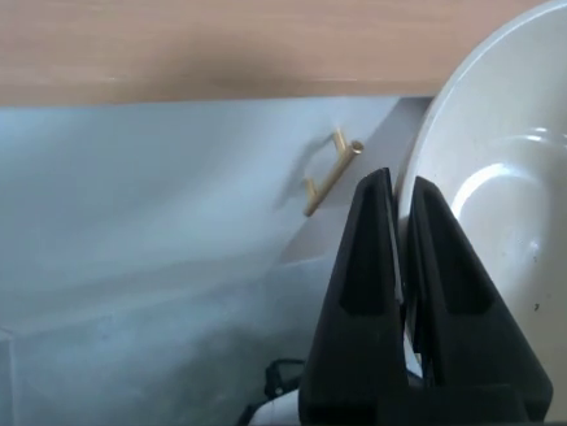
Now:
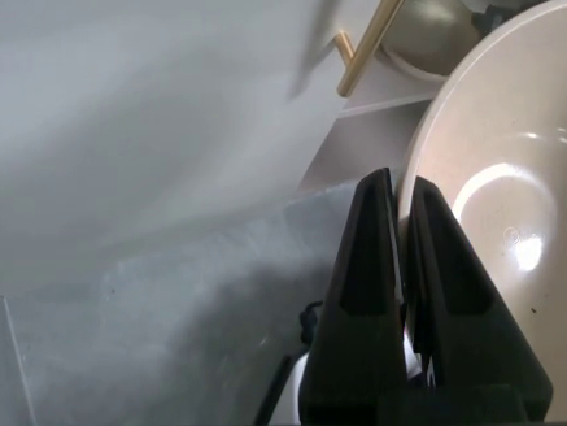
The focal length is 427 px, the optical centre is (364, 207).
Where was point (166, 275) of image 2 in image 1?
[153, 326]
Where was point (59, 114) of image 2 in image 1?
[122, 226]
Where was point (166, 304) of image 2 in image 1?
[150, 352]
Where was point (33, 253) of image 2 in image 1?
[57, 303]
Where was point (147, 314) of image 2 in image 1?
[131, 360]
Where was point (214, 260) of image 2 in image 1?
[197, 316]
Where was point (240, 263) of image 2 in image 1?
[219, 320]
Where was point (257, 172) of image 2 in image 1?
[244, 252]
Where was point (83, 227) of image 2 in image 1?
[102, 287]
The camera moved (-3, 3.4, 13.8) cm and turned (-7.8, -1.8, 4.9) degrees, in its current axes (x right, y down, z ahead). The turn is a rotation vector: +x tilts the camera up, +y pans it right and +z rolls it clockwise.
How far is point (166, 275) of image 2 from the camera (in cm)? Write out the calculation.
In image 1: (153, 326)
Lens distortion: small
Without the rotation = (153, 326) rotated by (7.8, 1.8, -4.9) degrees = (183, 280)
Shift in x = 183 − 166 = 17 px
Pixels from centre = 183 − 364 = -181 px
Depth = (focal length × move right − pixels from centre × move ahead) ÷ shift = (427 × (-3) − (-181) × 13.8) ÷ 17 = (-1281 − (-2497.8)) ÷ 17 = 1216.8 ÷ 17 = 71.6 cm
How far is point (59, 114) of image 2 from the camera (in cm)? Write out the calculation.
In image 1: (122, 226)
Lens distortion: small
Without the rotation = (122, 226) rotated by (7.8, 1.8, -4.9) degrees = (139, 188)
Shift in x = 139 − 59 = 80 px
Pixels from centre = 139 − 364 = -225 px
Depth = (focal length × move right − pixels from centre × move ahead) ÷ shift = (427 × (-3) − (-225) × 13.8) ÷ 80 = (-1281 − (-3105)) ÷ 80 = 1824 ÷ 80 = 22.8 cm
